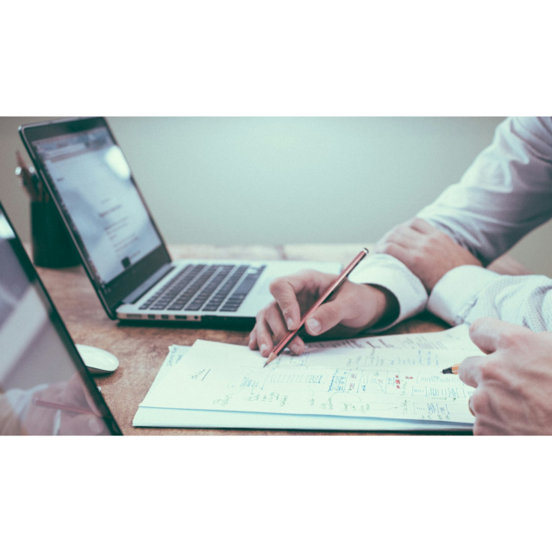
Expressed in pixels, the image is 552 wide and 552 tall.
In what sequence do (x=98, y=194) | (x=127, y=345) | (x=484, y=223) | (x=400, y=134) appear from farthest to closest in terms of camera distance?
(x=400, y=134), (x=484, y=223), (x=98, y=194), (x=127, y=345)

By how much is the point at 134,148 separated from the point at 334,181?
36.6 inches

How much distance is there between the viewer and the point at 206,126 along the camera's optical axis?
6.89 ft

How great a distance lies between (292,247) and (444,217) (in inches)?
15.6

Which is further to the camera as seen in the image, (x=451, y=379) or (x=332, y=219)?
(x=332, y=219)

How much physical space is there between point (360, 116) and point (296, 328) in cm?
175

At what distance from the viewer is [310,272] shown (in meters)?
0.61

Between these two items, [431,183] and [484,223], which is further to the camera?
[431,183]

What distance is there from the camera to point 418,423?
40 cm

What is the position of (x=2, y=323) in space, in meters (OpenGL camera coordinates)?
(-0.20, -0.04, -0.34)

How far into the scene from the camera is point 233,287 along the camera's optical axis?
2.40ft

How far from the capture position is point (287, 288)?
0.56 metres

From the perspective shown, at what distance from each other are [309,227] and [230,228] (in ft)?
1.22

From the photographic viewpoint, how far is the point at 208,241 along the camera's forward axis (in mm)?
2203

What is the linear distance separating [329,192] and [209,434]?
6.11ft

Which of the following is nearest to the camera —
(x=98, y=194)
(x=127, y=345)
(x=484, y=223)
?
(x=127, y=345)

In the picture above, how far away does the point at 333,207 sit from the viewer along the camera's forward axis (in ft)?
7.13

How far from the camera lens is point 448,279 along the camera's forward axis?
68 centimetres

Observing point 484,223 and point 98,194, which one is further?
point 484,223

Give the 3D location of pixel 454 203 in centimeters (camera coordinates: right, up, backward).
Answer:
(34, 14, -88)

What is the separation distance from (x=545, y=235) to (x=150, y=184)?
167 cm

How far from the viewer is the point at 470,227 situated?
84 cm

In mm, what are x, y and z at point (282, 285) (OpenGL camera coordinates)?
(8, -11, -559)
